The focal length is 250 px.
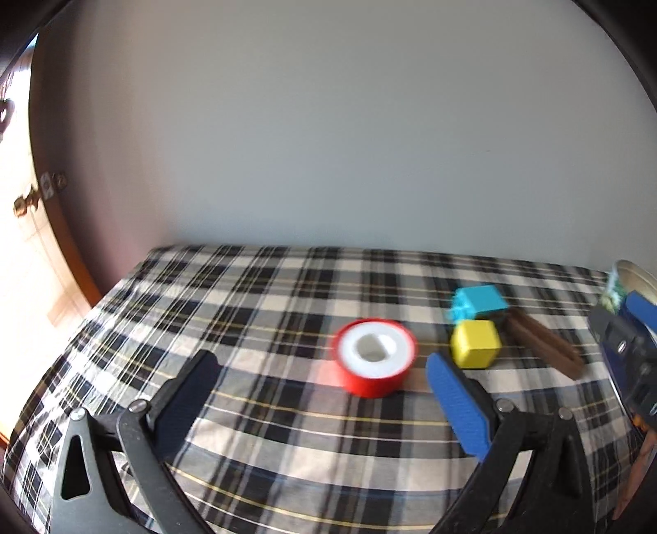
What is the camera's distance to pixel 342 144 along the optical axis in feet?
0.874

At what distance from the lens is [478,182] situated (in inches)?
9.84

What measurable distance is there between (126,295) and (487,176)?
1.680ft

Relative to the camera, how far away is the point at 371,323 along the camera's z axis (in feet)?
0.615

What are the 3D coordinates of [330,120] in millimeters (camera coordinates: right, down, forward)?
(9, -185, 253)

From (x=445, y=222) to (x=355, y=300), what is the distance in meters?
0.161

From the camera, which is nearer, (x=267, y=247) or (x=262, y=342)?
(x=262, y=342)

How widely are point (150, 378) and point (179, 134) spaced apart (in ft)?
1.098

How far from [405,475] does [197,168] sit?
0.424 m

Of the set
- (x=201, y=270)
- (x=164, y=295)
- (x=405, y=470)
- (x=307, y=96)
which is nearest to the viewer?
(x=405, y=470)

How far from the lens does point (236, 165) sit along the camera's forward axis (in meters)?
0.307

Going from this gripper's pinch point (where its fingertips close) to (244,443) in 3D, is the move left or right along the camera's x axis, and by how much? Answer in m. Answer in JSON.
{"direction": "left", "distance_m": 0.051}

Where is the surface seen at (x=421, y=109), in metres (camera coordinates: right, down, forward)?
(0.112, -0.192, 0.220)

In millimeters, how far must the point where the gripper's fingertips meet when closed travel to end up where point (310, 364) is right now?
67

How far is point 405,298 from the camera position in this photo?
24.4cm

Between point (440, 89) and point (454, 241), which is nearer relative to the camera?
point (440, 89)

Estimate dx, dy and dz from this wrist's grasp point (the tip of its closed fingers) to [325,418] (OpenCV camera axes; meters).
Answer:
(0.002, 0.058, 0.021)

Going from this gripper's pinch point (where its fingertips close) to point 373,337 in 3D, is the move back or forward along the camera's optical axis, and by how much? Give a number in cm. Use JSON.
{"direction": "forward", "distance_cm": 4.8}

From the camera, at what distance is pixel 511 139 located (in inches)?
8.08

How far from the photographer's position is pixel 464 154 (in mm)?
237

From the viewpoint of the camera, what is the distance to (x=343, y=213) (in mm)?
315

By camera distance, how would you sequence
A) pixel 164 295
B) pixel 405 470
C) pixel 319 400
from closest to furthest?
pixel 405 470
pixel 319 400
pixel 164 295

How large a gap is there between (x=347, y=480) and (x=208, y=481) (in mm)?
88

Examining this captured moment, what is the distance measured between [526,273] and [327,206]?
0.937 ft

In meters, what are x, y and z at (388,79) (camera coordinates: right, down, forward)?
(0.074, -0.223, 0.208)

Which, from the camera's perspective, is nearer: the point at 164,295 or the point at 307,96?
the point at 307,96

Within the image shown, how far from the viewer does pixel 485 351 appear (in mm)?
154
